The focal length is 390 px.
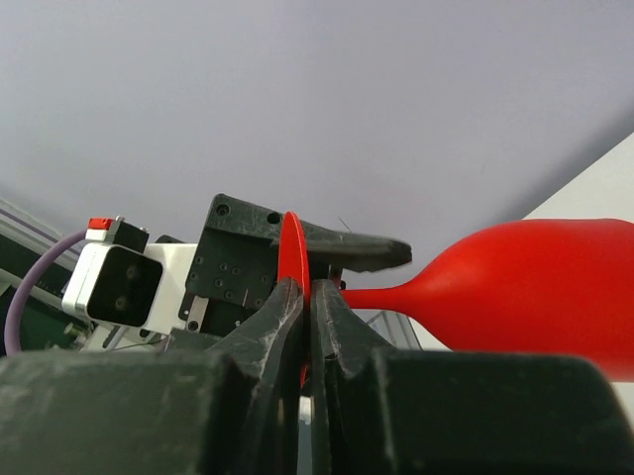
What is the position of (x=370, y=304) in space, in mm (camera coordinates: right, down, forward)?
(25, 31, 173)

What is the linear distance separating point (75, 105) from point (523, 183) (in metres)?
0.73

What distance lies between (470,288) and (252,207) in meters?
0.13

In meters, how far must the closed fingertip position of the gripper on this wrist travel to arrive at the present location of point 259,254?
0.10

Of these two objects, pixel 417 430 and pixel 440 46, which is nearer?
pixel 417 430

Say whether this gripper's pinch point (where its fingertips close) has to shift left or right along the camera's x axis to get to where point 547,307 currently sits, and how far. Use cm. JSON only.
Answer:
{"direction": "right", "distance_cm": 9.9}

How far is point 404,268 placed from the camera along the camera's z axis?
30.56 inches

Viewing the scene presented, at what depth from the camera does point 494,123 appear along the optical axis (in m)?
0.62

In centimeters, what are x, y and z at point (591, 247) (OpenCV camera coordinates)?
(11.9, 0.6, 16.6)

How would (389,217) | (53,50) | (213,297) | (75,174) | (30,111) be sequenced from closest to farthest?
(213,297)
(53,50)
(30,111)
(75,174)
(389,217)

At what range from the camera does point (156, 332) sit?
265 mm

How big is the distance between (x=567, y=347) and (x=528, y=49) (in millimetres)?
559

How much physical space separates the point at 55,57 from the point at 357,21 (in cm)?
40.4

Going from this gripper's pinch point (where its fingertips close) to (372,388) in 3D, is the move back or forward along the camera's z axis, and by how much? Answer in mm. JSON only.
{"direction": "back", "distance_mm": 113}

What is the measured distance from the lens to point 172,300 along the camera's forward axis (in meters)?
0.27

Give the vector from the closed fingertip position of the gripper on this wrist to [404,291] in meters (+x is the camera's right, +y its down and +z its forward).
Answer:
(0.044, 0.007, 0.028)

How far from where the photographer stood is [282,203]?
0.67 m

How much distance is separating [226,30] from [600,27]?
0.54 metres

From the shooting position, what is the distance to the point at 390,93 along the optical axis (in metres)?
0.58

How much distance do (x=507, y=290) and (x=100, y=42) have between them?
1.866ft

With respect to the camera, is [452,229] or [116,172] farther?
[452,229]

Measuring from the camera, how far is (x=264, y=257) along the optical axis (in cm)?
24.1

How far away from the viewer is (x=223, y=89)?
55.0 cm

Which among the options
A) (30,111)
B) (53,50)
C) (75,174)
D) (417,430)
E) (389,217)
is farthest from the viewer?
(389,217)

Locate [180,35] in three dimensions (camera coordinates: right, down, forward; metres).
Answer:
(-0.176, -0.263, 0.508)

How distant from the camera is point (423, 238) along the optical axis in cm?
73.9
